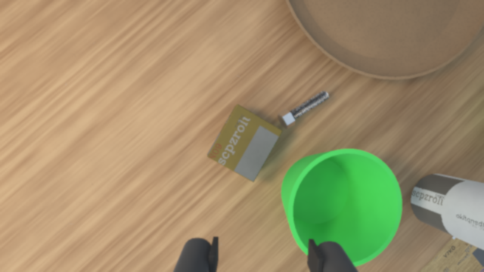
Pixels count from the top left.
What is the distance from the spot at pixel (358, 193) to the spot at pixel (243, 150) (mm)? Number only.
146
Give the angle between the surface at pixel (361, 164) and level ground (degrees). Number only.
79
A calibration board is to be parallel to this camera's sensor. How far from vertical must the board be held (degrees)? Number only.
82
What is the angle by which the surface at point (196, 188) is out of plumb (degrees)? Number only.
90
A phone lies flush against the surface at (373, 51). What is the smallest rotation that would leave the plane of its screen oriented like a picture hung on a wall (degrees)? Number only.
90
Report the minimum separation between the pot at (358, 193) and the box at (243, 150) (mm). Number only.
30
